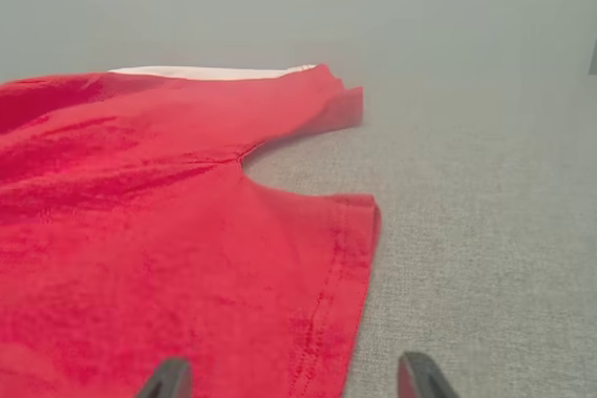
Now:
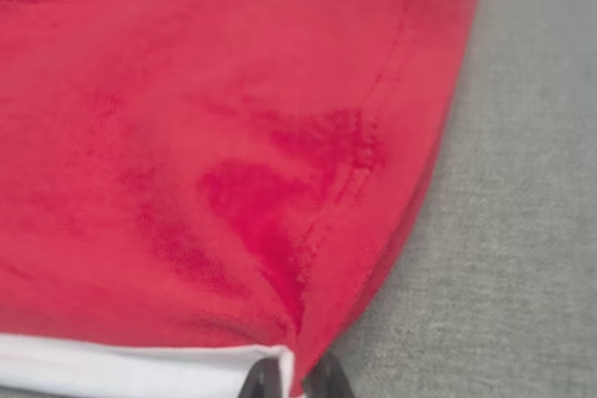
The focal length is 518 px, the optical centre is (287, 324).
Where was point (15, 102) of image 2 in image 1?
[84, 283]
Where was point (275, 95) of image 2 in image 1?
[258, 294]
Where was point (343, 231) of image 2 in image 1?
[297, 382]
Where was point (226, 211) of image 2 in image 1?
[228, 367]
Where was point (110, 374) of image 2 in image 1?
out of view
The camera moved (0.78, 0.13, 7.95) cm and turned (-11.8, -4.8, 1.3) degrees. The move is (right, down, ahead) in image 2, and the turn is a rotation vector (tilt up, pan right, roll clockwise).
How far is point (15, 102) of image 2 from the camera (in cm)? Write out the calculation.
In image 1: (84, 283)
Lens distortion: small
Corrected for the turn = (84, 283) rotated by (11.8, 4.8, -1.3) degrees = (124, 179)
Shift in x = 124 - 15 = 109 px
Pixels from centre = 124 - 287 = -163 px
Depth = (focal length * move right - pixels from centre * move ahead) / shift = (518 * 0.78 - (-163) * 7.95) / 109 = (404.04 - (-1295.85)) / 109 = 1699.89 / 109 = 15.6 cm
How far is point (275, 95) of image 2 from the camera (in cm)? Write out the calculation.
In image 1: (258, 294)
Lens distortion: small
Corrected for the turn = (258, 294) rotated by (11.8, 4.8, -1.3) degrees = (299, 184)
Shift in y = 184 - 95 = 89 px
Pixels from centre = 184 - 324 = -140 px
Depth = (focal length * move down - pixels from centre * move ahead) / shift = (518 * 0.13 - (-140) * 7.95) / 89 = (67.34 - (-1113)) / 89 = 1180.34 / 89 = 13.3 cm
